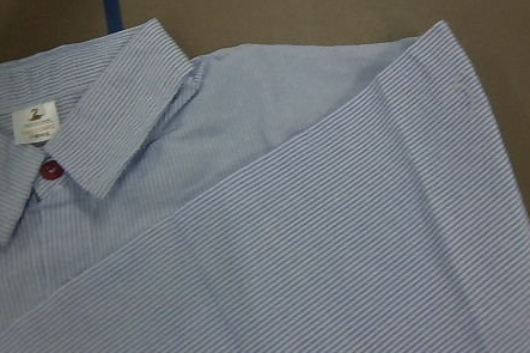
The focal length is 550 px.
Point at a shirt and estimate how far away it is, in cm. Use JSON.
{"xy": [358, 269], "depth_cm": 29.8}
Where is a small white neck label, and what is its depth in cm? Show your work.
Pixel: (36, 122)
Edges: (13, 130), (58, 118)
Apparent size = √((58 - 13)² + (130 - 118)²) = 47 px
Real size ≈ 2.6 cm
Distance from the camera = focal length × real size / apparent size = 550 × 2.6 / 47 = 30.4 cm
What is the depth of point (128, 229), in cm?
30.8
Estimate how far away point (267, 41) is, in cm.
36.3
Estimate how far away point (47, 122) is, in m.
0.332
